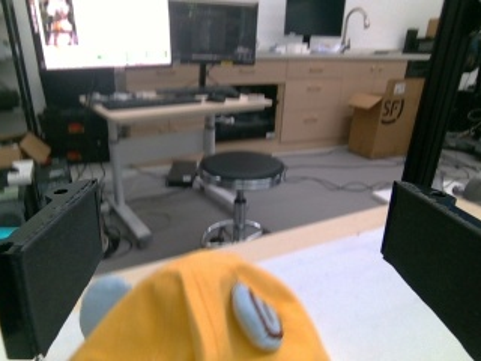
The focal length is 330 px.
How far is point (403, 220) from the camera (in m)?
0.09
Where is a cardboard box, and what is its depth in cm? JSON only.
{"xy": [382, 115], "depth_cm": 263.6}
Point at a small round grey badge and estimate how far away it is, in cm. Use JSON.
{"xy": [256, 316], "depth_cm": 18.8}
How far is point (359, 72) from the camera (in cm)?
288.7
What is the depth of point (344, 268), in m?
0.39
